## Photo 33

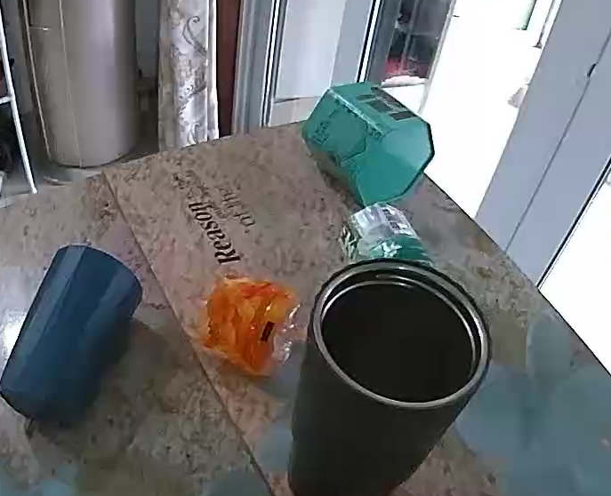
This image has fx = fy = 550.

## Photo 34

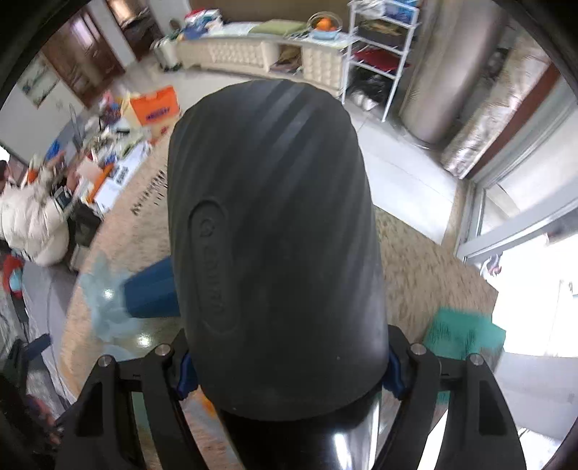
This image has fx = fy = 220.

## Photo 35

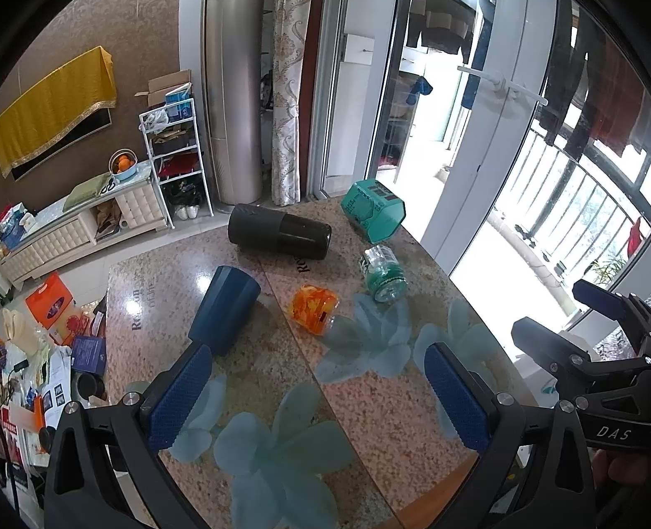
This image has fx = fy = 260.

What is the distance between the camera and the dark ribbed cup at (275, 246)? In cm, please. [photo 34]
The depth is 6.1 centimetres.
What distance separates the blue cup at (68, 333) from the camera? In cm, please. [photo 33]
About 33.5 centimetres.
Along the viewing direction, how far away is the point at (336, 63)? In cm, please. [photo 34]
99.5 centimetres, roughly.
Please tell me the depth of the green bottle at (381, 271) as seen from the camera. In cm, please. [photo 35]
The depth is 38.6 centimetres.
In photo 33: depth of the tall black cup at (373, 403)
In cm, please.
Its depth is about 19.9 centimetres.
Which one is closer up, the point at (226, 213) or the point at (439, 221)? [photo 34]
That's the point at (226, 213).
